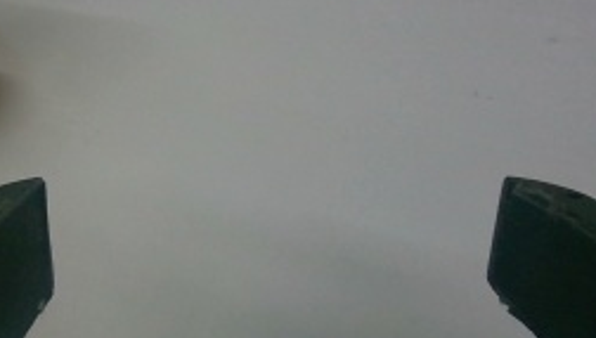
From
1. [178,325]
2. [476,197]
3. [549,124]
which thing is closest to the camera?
[178,325]

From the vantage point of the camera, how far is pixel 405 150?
0.210 metres

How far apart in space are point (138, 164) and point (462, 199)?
0.126m

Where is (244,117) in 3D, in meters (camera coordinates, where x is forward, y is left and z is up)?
(0.223, 0.024, 0.023)

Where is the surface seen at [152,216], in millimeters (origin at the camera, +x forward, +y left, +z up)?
(192, 56, -18)

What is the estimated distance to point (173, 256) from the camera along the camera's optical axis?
18.2 centimetres

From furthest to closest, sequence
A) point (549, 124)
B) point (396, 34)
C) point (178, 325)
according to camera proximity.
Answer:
point (396, 34) → point (549, 124) → point (178, 325)

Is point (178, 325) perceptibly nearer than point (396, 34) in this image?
Yes

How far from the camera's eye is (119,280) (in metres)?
0.176

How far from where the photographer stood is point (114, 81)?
0.784ft

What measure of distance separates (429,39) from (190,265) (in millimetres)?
154

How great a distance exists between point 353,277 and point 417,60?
0.113 metres

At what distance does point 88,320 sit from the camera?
167 mm

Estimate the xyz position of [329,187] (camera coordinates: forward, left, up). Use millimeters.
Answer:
(200, -11, -7)

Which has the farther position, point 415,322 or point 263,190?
point 263,190

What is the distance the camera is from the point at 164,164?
0.208 metres

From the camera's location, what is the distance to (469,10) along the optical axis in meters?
0.262

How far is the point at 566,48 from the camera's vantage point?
0.799 feet

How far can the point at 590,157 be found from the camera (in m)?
0.207

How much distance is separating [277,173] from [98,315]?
85mm

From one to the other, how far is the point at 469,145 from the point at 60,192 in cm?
16.4

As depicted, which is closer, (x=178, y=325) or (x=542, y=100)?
(x=178, y=325)
